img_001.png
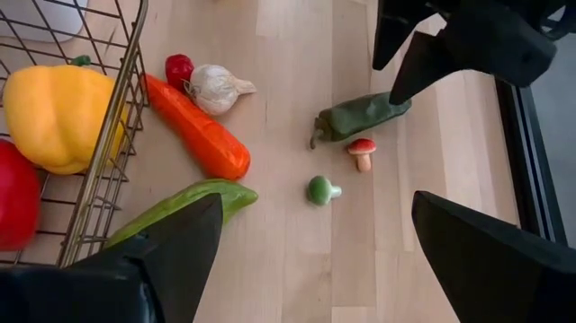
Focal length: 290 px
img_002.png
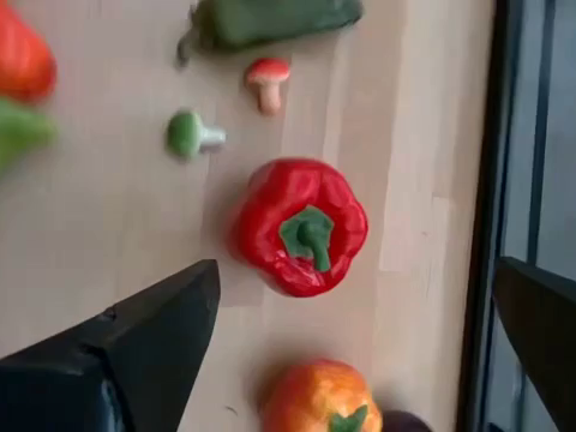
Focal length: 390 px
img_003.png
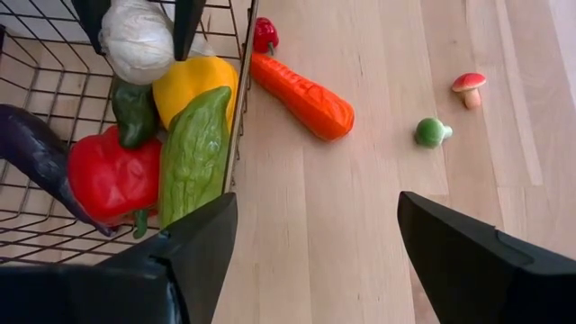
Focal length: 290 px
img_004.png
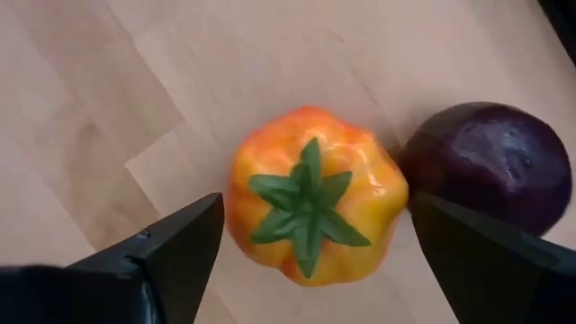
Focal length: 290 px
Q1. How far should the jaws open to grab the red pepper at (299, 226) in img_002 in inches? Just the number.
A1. 2.8

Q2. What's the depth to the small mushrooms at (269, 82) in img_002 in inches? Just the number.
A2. 10.1

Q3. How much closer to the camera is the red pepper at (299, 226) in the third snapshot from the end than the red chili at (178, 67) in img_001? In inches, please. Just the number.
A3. 3.0

